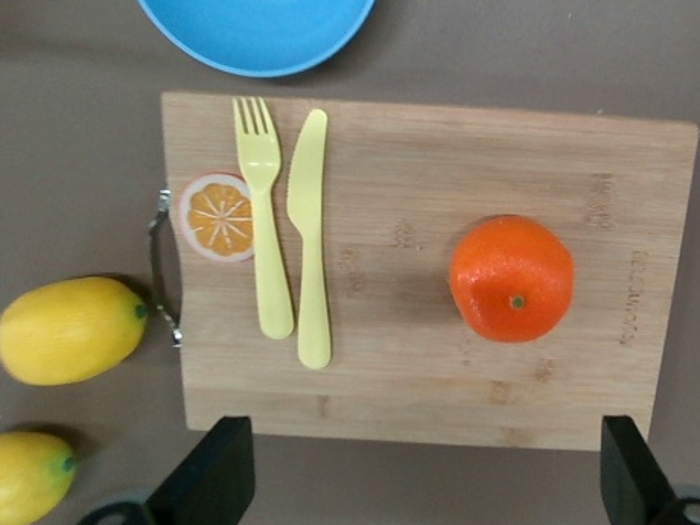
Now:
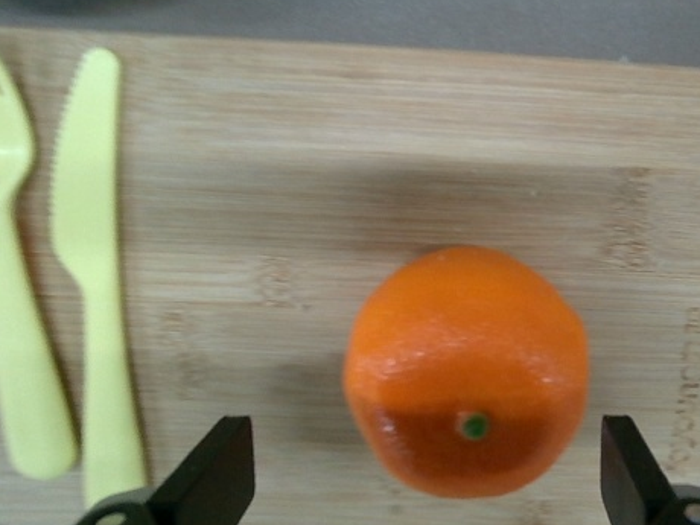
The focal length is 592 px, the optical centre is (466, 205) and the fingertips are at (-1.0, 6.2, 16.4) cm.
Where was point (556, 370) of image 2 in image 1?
[557, 278]
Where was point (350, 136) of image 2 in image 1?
[448, 155]
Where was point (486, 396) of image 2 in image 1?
[523, 289]
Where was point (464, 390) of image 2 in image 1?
[513, 285]
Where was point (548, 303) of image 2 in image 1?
[554, 245]
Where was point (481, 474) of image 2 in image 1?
[520, 326]
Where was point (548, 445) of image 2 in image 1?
[553, 314]
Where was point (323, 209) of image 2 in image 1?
[432, 194]
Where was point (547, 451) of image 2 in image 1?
[553, 317]
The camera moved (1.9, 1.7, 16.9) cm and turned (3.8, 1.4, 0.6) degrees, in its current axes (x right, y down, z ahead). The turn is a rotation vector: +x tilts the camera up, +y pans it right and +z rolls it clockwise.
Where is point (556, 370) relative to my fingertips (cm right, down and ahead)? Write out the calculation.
In image 1: (557, 278)
Lens distortion: small
With the camera's turn undone = (557, 278) rotated by (-3.8, -1.4, -0.6) degrees = (544, 317)
Parallax in y = 317 - 370 = -53 px
Pixels from centre = 317 - 205 = 112 px
Depth = (focal length × move down - pixels from centre × move ahead) / parallax = (592 × 1.7 - 112 × 16.9) / (-53) = (1006.4 - 1892.8) / (-53) = -886.4 / (-53) = 16.7 cm
Right of the camera = (x - centre x) × depth / focal length = (556 - 466) × 16.7 / 592 = 2.5 cm
Down from the camera = (y - centre y) × depth / focal length = (370 - 205) × 16.7 / 592 = 4.7 cm
From the fingertips = (right, down, depth) - fingertips = (2.5, 4.7, 16.7) - (-1.0, 6.2, 16.4) = (3.5, -1.5, 0.3) cm
Between the fingers? maybe
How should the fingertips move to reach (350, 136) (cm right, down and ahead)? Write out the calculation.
In image 1: (448, 155)
Lens distortion: small
With the camera's turn undone = (448, 155) rotated by (-3.8, -1.4, -0.6) degrees = (433, 195)
Parallax in x = 433 - 350 = 83 px
Pixels from centre = 433 - 466 = -33 px
Depth = (focal length × move right - pixels from centre × move ahead) / parallax = (592 × 1.9 - (-33) × 16.9) / 83 = (1124.8 - (-557.7)) / 83 = 1682.5 / 83 = 20.3 cm
Right of the camera = (x - centre x) × depth / focal length = (350 - 466) × 20.3 / 592 = -4.0 cm
Down from the camera = (y - centre y) × depth / focal length = (136 - 205) × 20.3 / 592 = -2.4 cm
From the fingertips = (right, down, depth) - fingertips = (-4.0, -2.4, 20.3) - (-1.0, 6.2, 16.4) = (-3.0, -8.6, 3.9) cm
Between the fingers? no
